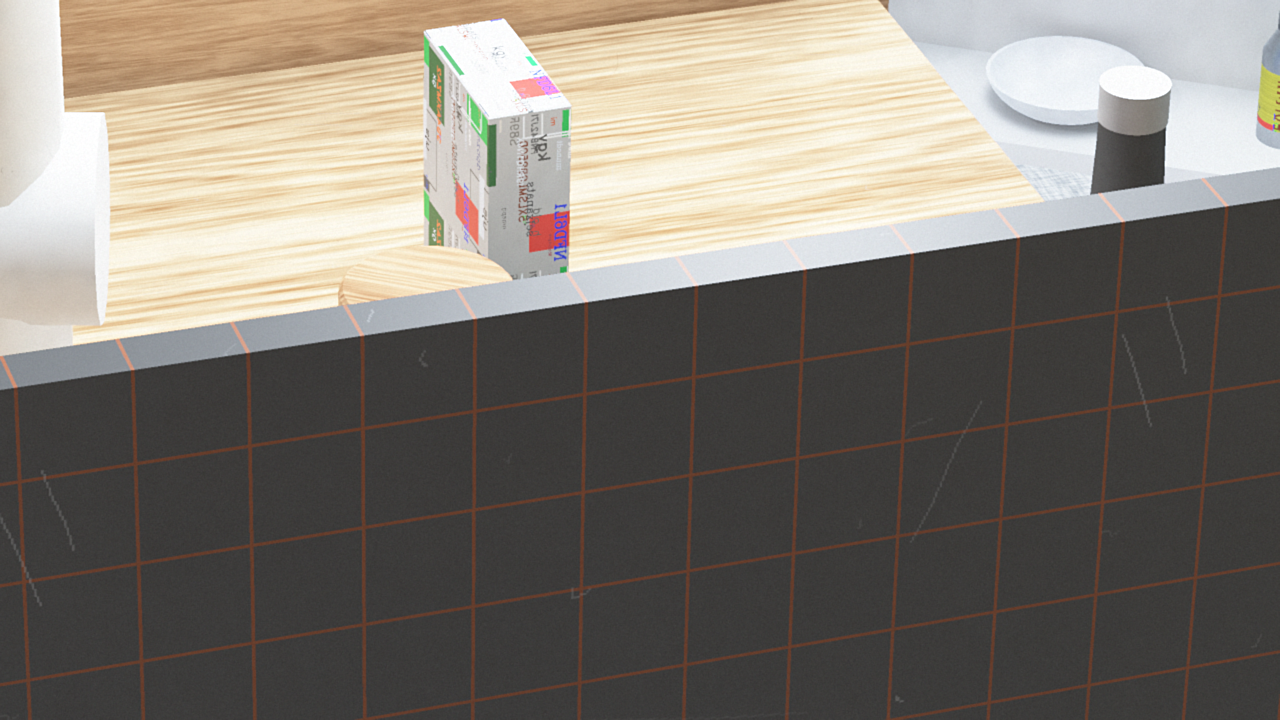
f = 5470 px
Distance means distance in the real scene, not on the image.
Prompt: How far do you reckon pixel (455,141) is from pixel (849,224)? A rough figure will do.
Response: About 1 ft

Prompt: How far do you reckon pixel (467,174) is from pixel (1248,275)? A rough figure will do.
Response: About 3 ft

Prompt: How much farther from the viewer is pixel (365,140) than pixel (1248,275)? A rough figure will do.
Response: About 3 ft

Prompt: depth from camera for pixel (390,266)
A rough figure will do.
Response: About 8 ft

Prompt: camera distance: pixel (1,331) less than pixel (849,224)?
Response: Yep

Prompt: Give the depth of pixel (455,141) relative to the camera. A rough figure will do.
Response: About 8 ft

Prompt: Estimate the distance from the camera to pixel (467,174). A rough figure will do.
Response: About 8 ft

